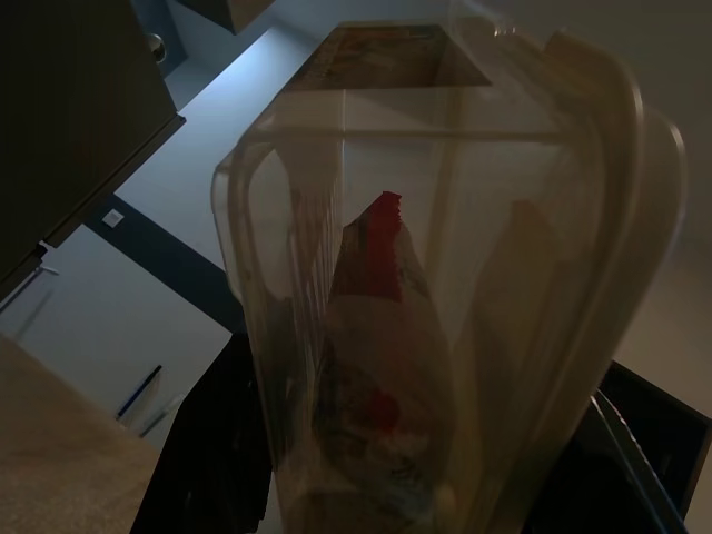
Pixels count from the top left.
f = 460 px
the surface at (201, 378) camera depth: 0.07m
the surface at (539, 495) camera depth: 0.07m
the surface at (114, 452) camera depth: 0.88m
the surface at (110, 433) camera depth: 0.90m
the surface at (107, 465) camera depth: 0.86m
